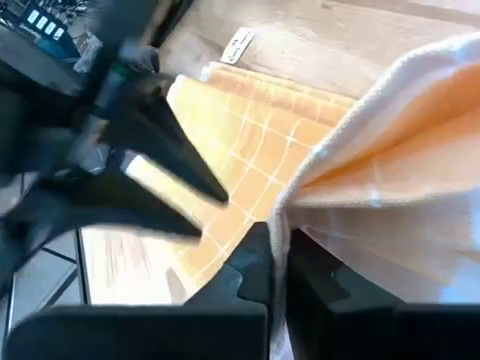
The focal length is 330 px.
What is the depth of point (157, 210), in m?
0.184
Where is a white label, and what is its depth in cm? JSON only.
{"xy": [243, 35], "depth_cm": 38.2}
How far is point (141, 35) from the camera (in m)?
0.136
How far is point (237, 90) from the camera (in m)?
0.334
